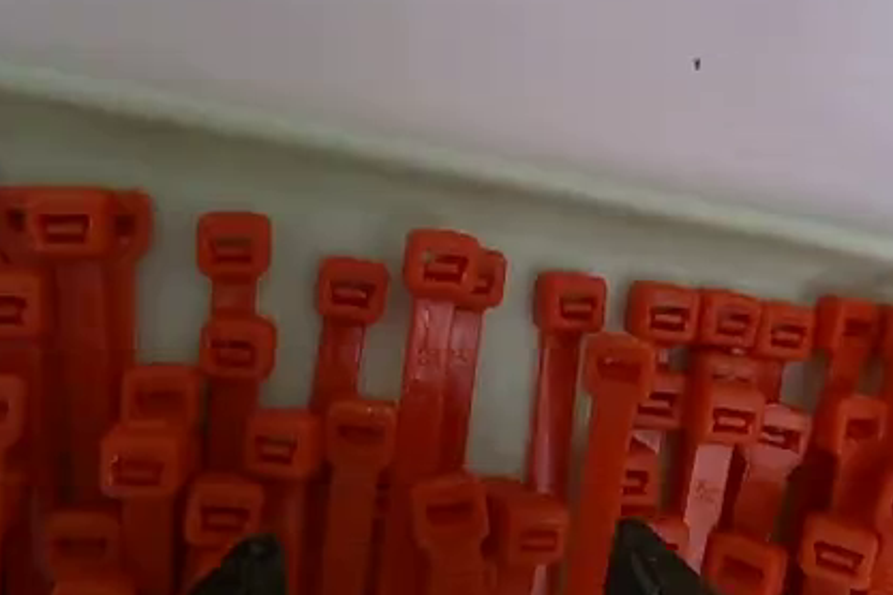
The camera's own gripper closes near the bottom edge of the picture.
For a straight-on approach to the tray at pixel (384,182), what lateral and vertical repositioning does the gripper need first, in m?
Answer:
Left 0.009 metres and up 0.033 metres.
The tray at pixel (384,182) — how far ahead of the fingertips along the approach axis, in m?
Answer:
About 0.036 metres.
